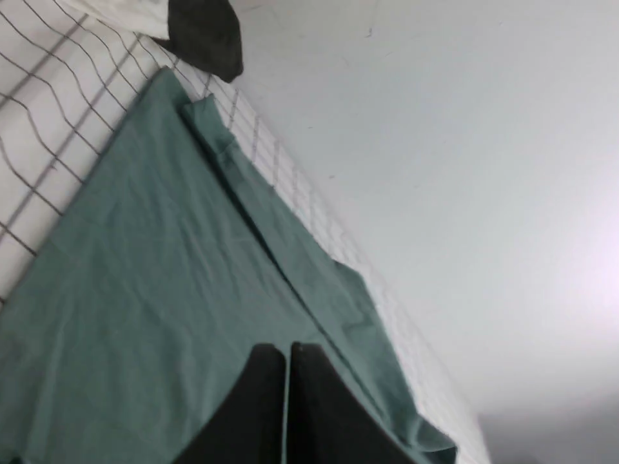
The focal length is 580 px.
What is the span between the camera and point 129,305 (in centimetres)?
36.0

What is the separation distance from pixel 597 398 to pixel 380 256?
577 millimetres

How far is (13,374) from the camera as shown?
0.854 ft

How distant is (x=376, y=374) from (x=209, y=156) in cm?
31.6

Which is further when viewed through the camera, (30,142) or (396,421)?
(396,421)

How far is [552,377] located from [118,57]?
39.43 inches

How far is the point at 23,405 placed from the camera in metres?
0.26

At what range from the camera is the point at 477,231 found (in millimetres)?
938

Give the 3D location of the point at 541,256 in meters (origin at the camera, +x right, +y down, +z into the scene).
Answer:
(0.375, 0.041, 0.969)

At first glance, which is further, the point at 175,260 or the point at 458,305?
the point at 458,305

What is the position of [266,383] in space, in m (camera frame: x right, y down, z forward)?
(-0.007, 0.025, 0.096)

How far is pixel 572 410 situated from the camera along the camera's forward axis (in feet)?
3.95

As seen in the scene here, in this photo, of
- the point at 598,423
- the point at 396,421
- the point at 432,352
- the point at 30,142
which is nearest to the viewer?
the point at 30,142

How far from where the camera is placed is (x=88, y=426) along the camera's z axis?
11.41 inches

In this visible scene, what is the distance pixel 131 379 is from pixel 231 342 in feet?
0.41

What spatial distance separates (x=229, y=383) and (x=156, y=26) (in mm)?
344

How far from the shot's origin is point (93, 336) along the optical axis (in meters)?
0.32

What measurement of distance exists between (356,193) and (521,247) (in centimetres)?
28.8

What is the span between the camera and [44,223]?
32.2cm

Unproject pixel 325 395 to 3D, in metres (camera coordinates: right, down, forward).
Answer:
(0.002, 0.026, 0.093)

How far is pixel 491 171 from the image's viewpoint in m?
0.87

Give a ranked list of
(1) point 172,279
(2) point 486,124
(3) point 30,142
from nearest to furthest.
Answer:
(3) point 30,142 < (1) point 172,279 < (2) point 486,124

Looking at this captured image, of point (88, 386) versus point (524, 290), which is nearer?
point (88, 386)
